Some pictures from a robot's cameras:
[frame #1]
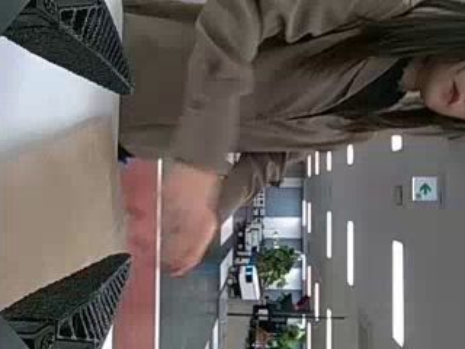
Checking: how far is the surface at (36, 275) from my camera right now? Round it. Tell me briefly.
Maybe 0.40 metres.

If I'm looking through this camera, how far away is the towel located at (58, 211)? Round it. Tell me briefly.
Looks like 0.45 metres.

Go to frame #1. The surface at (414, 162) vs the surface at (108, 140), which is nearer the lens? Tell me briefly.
It's the surface at (108, 140).

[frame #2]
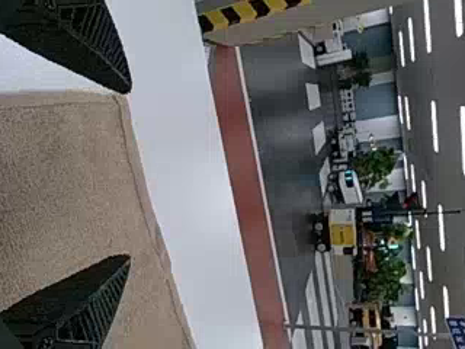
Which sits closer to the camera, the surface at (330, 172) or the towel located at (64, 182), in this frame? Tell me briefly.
The towel located at (64, 182) sits closer.

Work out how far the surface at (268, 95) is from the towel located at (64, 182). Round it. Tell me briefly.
Straight line: 3.65 metres.

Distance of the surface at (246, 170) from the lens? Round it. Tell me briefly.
I'd say 2.81 metres.

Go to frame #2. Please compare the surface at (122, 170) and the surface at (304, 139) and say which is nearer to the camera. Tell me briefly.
The surface at (122, 170).

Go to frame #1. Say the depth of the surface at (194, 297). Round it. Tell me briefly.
About 4.42 metres from the camera.

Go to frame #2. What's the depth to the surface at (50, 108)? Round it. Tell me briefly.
About 0.22 metres.

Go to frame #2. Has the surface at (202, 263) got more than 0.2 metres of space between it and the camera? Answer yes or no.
yes

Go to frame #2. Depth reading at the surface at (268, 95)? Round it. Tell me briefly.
It's 3.71 metres away.

